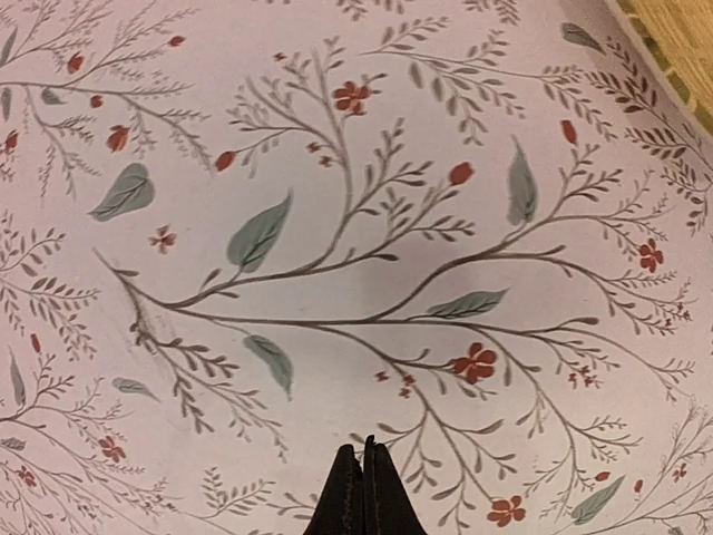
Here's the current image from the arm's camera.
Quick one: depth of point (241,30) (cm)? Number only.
12.6

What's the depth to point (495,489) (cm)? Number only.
13.3

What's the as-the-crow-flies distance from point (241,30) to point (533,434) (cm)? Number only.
19.9

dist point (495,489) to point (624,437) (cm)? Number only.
6.6

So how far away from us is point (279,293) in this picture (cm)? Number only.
13.0

